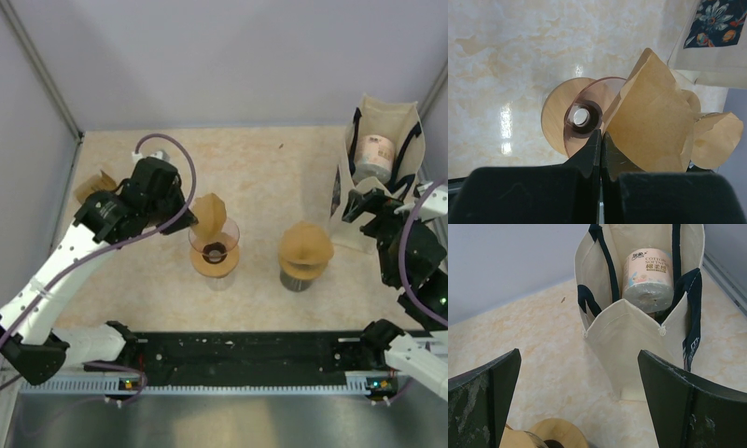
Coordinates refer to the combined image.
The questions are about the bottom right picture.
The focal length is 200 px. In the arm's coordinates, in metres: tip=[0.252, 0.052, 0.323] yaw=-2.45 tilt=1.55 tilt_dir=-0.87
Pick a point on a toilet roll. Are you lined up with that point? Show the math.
Toilet roll: at (649, 280)
Where the gripper would land if lowered straight down: (637, 434)
Offset right in the picture ≈ 0.084 m
Offset up in the picture ≈ 0.237 m
Picture right, in the arm's axes = (cos(yaw), sin(yaw)) = (cos(-2.45), sin(-2.45)) = (-0.770, -0.638)
Picture up, in the arm's axes = (-sin(yaw), cos(yaw)) = (0.638, -0.770)
Move = offset right * picture right + offset up * picture up = 0.084 * (-0.770, -0.638) + 0.237 * (0.638, -0.770) = (0.087, -0.236) m
New position = tip + move = (0.252, 0.052) + (0.087, -0.236) = (0.339, -0.184) m
Length of the move = sqrt(0.087^2 + (-0.236)^2) = 0.252 m
Lined up (within 0.02 m)? 0.252 >= 0.02, so no
